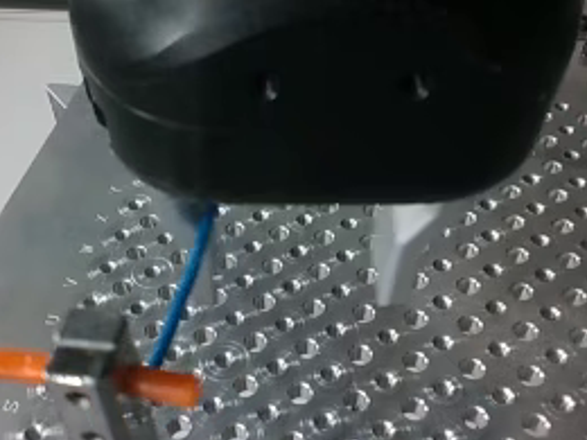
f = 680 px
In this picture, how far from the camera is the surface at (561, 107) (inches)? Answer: Its depth is about 14.7 in.
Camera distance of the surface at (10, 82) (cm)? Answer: Roughly 161.6 cm.
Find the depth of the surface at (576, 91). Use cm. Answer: The surface at (576, 91) sits about 38.1 cm away.
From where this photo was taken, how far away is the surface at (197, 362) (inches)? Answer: I'd estimate 9.7 in.
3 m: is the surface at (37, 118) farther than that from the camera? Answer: Nope.
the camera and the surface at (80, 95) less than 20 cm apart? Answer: Nope.
